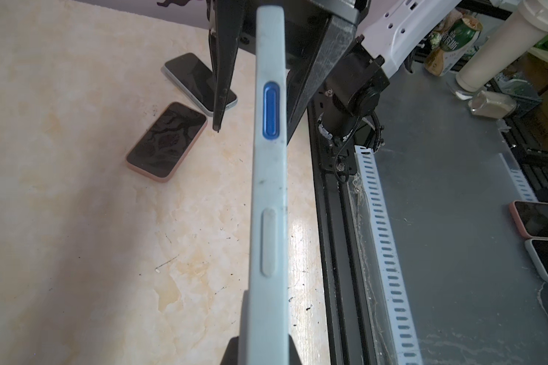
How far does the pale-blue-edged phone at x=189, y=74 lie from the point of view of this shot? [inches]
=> 19.0 inches.
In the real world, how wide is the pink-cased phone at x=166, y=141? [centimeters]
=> 7.5 centimeters.
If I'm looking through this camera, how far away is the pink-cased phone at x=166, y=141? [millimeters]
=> 406 millimeters.
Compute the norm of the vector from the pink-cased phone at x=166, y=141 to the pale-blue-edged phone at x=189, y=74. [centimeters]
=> 16.1 centimeters.
